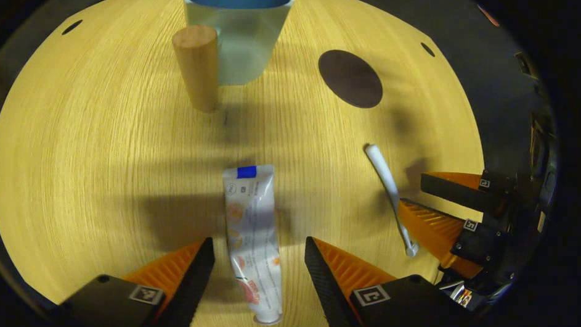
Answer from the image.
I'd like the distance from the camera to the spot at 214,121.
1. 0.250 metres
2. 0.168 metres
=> 2
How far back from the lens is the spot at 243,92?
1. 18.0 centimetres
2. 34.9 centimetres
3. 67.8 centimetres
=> 1
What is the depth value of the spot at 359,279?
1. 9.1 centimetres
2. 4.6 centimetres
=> 1
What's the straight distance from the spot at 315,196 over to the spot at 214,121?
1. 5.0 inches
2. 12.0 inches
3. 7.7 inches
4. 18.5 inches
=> 1
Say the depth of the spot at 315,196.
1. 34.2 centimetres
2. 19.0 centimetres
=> 2
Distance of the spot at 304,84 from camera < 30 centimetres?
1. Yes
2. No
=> 1
